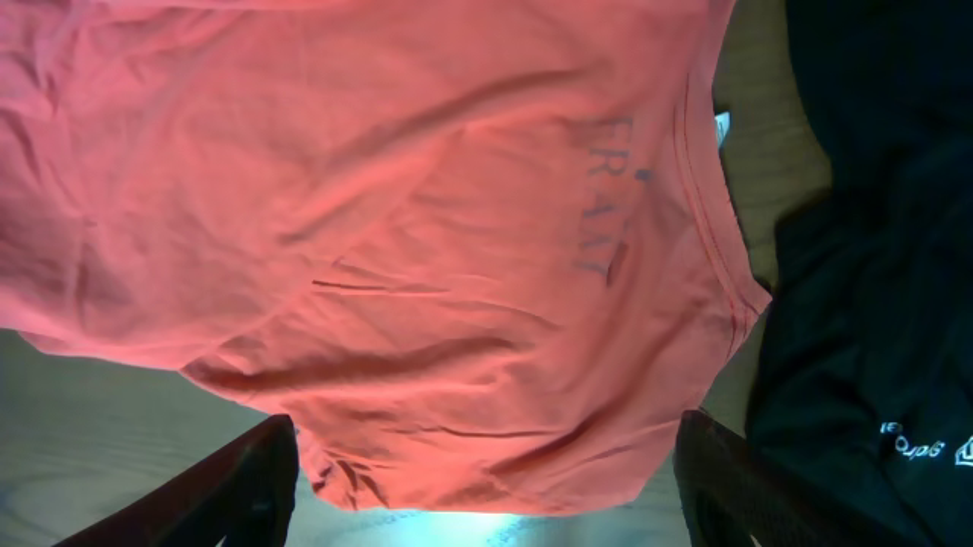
> I need to line up with the black garment at (859, 420). How far sideways?
right by 9 inches
> Is the black garment at (859, 420) still farther away than 10 inches along the line the tool tip is pointing?
nope
